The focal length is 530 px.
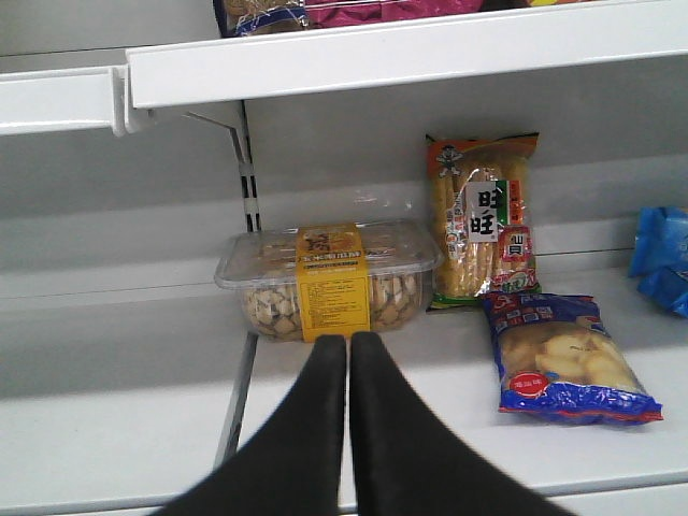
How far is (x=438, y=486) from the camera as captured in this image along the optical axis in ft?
0.209

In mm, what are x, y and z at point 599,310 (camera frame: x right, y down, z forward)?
(282, 77, 591)

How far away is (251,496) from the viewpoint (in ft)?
0.199

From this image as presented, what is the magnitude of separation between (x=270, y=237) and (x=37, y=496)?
0.349m

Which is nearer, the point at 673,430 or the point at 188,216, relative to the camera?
the point at 673,430

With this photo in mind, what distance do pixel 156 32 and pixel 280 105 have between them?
0.158m

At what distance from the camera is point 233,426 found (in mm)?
462

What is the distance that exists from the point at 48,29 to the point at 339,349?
654 millimetres

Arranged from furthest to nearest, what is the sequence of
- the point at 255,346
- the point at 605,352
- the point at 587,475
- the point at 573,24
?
the point at 255,346
the point at 605,352
the point at 587,475
the point at 573,24

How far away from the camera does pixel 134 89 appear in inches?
10.65

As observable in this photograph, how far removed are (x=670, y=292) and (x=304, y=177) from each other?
42.9 cm

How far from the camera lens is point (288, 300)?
1.817 feet

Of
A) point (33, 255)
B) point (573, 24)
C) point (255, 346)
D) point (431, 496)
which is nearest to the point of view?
point (431, 496)

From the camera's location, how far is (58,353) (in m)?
0.600

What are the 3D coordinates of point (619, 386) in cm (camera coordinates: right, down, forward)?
(21.5, 11.4, 41.8)

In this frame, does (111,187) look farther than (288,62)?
Yes

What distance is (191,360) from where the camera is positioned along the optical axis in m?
0.559

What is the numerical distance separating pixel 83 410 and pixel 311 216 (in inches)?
13.00

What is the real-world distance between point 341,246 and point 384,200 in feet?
0.373

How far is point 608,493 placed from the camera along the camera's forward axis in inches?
14.57

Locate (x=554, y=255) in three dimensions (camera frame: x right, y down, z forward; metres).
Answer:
(0.273, 0.019, 0.693)

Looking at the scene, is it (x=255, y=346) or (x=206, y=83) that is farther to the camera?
(x=255, y=346)

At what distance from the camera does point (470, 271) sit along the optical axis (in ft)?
2.019
